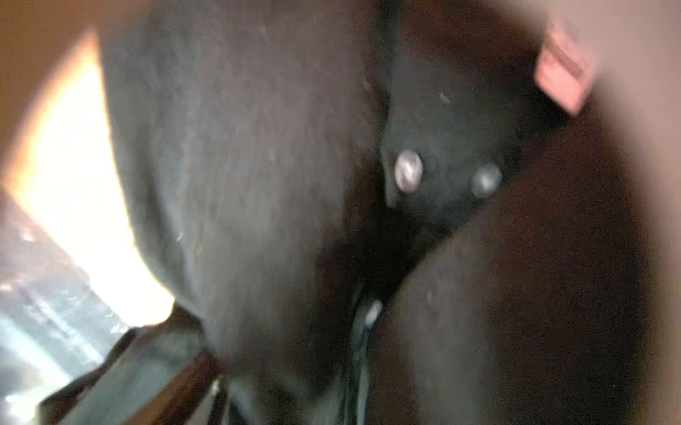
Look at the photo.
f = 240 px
### How far away from the viewer does the spot at x=298, y=391 sit (inches)? No need to be exact. Reply in plain English.
Somewhere near 3 inches.

### How far away from the viewer does the spot at x=372, y=408 sit (inches)? No need to be exact. Reply in plain English.
Somewhere near 3 inches.

### How far away from the viewer does the spot at x=324, y=375 sit (inches)? No need to be exact. Reply in plain English.
Somewhere near 3 inches.

